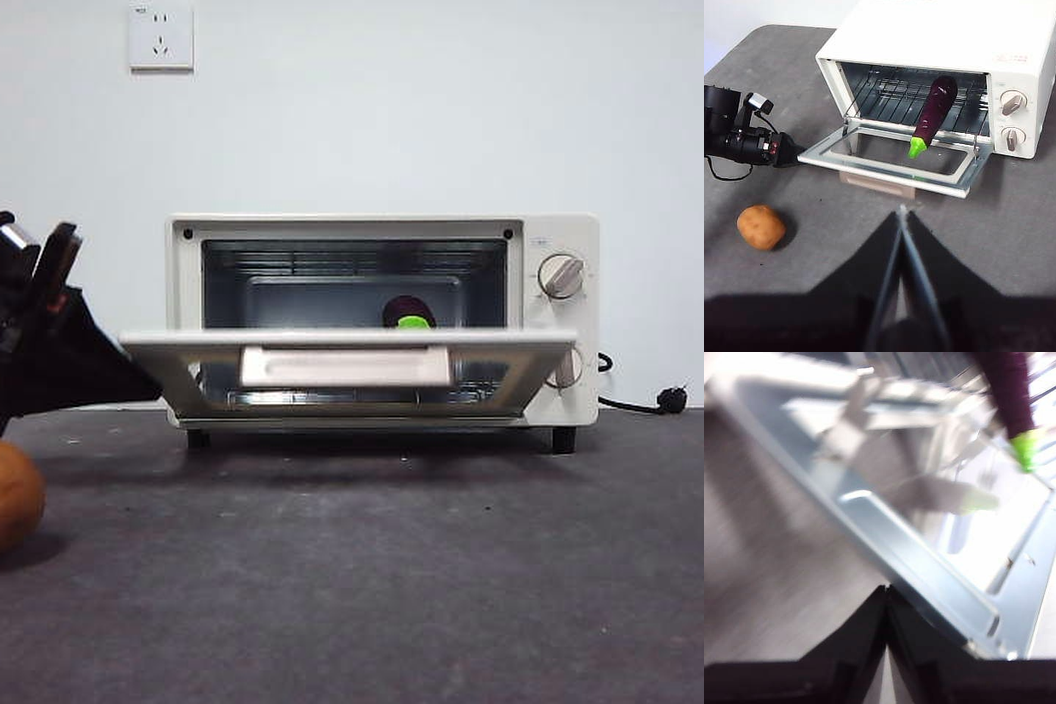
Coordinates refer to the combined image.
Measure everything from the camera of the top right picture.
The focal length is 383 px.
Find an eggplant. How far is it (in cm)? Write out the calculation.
Pixel: (933, 113)
Edge pixels: (921, 113), (943, 122)
Apparent span = √((943 − 921)² + (122 − 113)²) = 24 px
Actual span ≈ 3.8 cm
Depth = focal length × actual span ÷ apparent span = 383 × 3.8 ÷ 24 = 60.6 cm
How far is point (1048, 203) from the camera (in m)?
0.601
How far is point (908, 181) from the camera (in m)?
0.572
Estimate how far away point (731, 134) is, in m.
0.632
